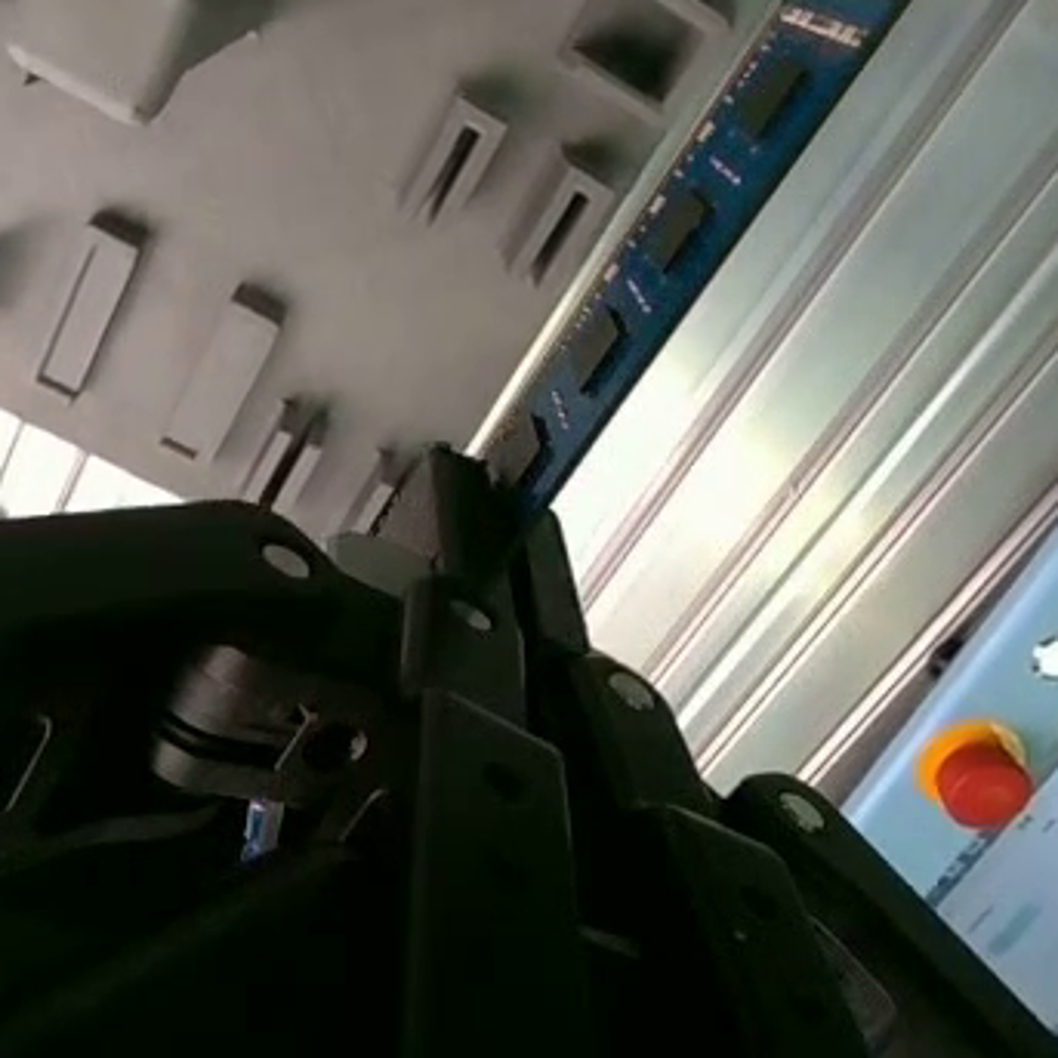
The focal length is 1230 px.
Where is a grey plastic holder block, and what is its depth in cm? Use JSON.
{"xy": [226, 374], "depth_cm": 38.4}
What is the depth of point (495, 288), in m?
0.378
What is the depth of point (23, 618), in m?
0.090
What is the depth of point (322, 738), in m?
0.111
